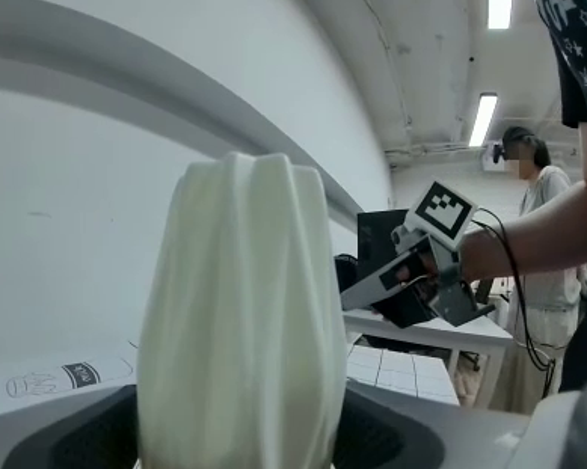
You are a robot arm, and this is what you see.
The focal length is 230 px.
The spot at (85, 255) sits 39cm from the camera.
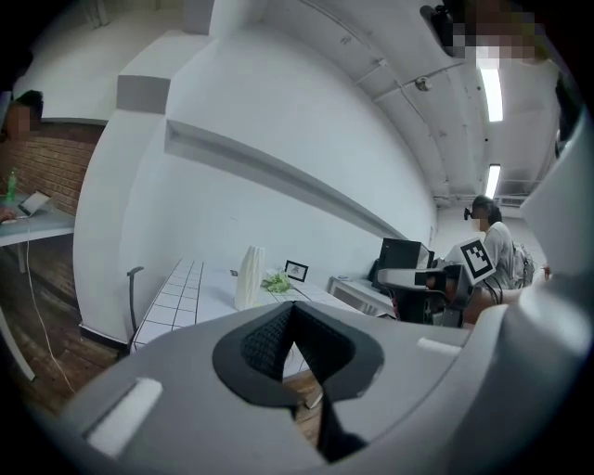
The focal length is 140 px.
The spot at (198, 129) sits 59cm from the camera.
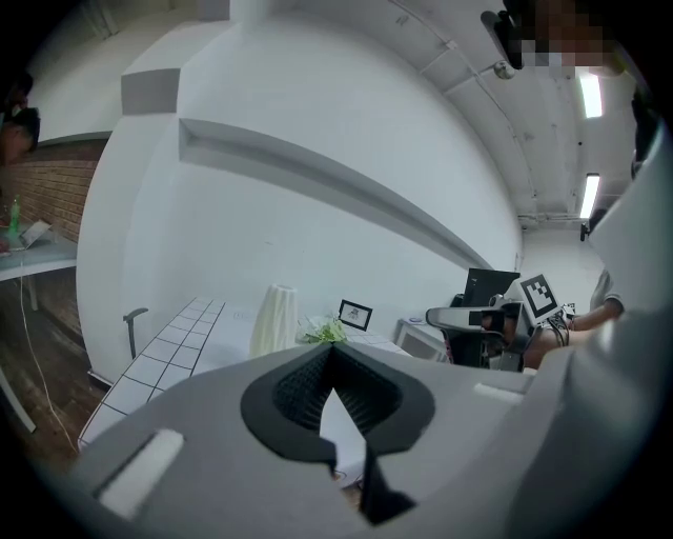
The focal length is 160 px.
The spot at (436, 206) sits 92cm from the camera.
